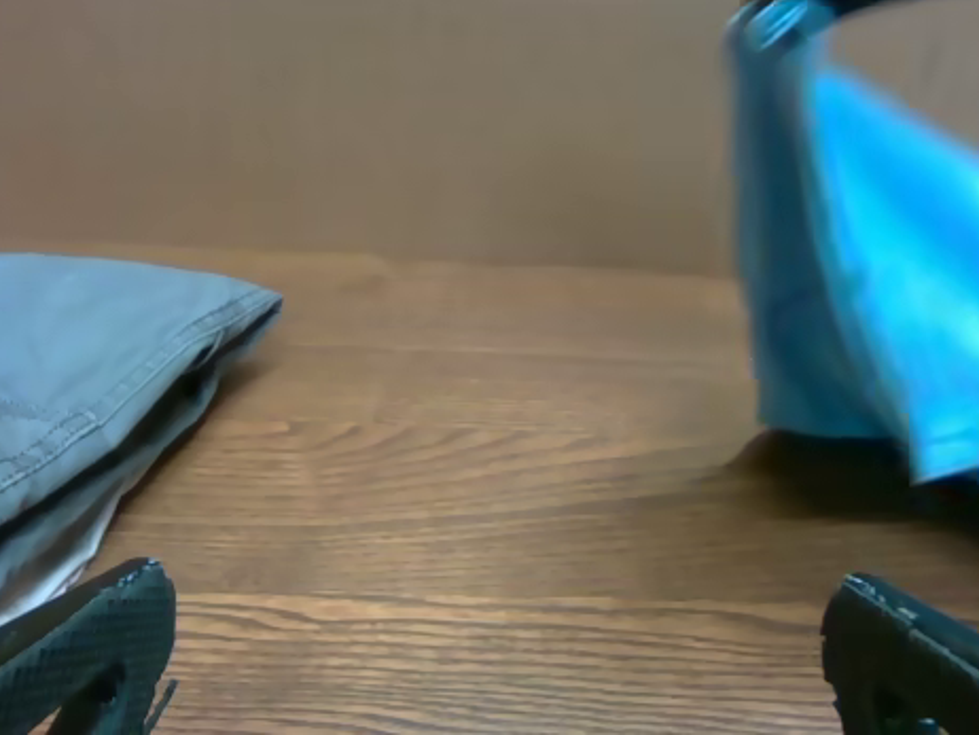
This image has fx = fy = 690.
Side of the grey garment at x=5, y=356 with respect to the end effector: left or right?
Left

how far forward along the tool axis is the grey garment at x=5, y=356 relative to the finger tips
8.0 in

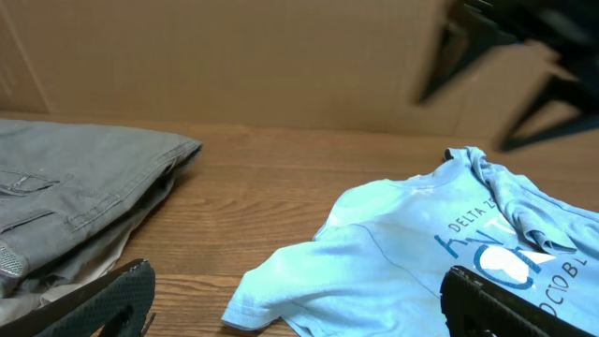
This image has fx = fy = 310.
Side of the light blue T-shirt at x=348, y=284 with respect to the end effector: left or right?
Right

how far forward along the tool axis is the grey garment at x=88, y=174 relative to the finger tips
7.7 in

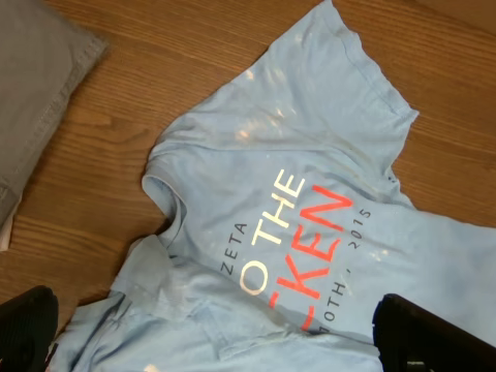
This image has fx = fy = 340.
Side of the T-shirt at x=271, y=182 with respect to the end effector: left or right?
Right

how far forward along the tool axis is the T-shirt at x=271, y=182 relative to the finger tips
10.8 in

